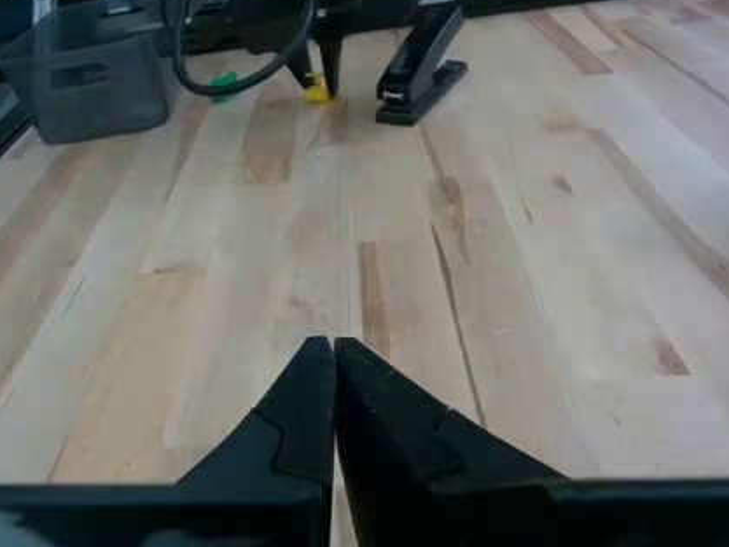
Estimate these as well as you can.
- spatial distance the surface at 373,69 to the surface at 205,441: 428 mm
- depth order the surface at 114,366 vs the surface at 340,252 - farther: the surface at 340,252
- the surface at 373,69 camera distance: 557 mm
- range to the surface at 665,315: 275 mm
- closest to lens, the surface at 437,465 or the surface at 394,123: the surface at 437,465
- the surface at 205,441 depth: 232 mm
